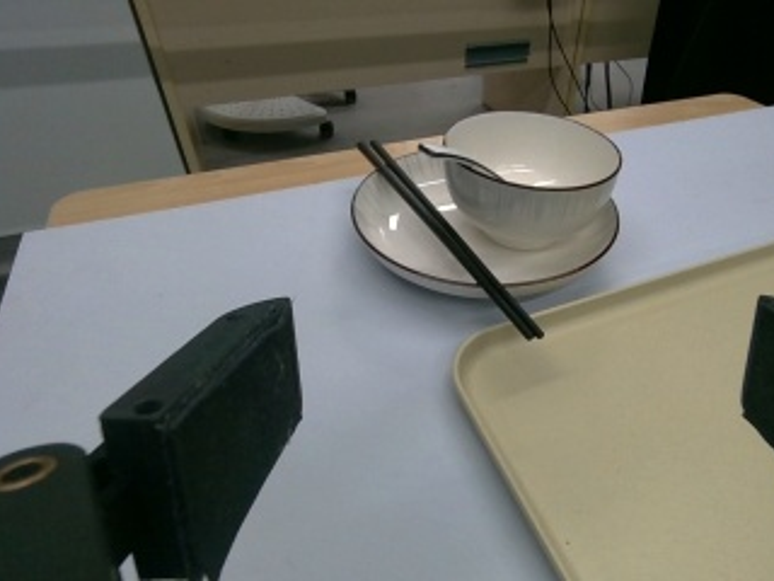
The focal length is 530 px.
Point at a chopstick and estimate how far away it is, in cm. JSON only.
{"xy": [511, 306], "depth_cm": 26.8}
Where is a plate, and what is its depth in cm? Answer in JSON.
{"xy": [400, 238], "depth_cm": 36.3}
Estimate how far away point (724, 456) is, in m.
0.248
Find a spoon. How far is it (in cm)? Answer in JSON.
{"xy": [439, 151], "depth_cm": 28.4}
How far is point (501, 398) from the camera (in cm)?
26.7
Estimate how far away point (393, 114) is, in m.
2.017
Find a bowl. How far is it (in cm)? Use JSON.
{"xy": [557, 163], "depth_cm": 37.7}
